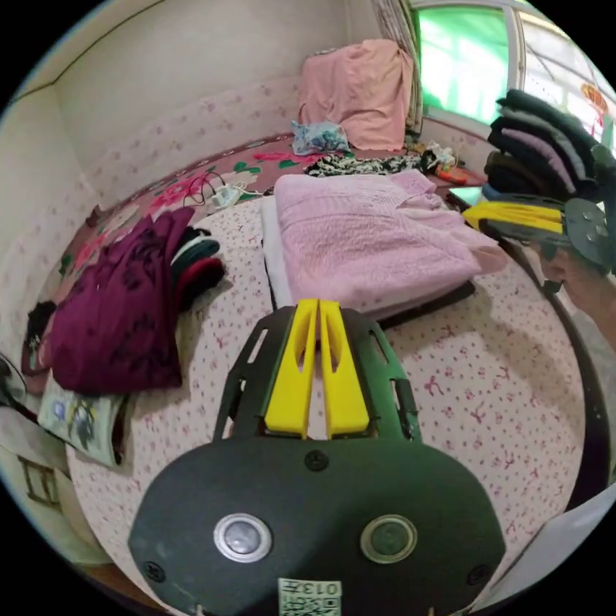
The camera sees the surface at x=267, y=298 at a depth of 420 millimetres.
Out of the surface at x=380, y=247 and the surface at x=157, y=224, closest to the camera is the surface at x=380, y=247.
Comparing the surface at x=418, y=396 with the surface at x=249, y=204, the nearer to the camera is the surface at x=418, y=396.
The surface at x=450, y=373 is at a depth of 282 millimetres.
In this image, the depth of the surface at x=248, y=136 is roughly 1694 millimetres.
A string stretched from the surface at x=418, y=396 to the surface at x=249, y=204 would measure 740 millimetres.
